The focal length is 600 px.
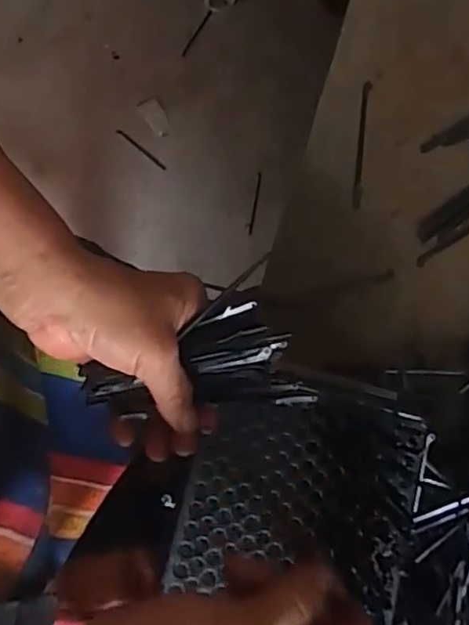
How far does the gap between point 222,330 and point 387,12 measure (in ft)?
1.095

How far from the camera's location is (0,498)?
36.7 centimetres

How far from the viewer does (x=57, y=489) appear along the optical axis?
444mm

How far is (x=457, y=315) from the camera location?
0.497 m

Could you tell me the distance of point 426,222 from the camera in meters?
0.500

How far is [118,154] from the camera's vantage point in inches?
39.42

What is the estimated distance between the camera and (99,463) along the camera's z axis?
1.481ft

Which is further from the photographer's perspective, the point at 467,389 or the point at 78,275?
the point at 467,389

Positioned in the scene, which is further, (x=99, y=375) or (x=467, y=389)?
(x=467, y=389)

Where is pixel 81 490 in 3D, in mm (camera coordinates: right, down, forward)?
(-109, 122, 446)

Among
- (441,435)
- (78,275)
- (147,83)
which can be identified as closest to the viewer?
(78,275)

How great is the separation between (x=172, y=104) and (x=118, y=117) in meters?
0.096

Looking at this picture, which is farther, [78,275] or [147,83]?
[147,83]

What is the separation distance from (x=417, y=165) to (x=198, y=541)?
1.104 ft

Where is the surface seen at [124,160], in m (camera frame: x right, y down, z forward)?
(-0.191, -0.266, 1.003)

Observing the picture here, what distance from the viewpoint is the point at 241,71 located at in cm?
99.1

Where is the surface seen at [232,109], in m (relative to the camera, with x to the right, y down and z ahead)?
(-0.004, -0.352, 0.991)

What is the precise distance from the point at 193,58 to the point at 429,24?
58.7 centimetres

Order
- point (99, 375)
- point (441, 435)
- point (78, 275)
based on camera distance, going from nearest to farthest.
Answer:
1. point (78, 275)
2. point (99, 375)
3. point (441, 435)

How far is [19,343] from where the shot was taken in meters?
0.394

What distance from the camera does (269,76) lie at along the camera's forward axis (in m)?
0.988

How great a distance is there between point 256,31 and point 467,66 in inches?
22.97

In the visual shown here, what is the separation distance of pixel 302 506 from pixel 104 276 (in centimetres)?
19.7
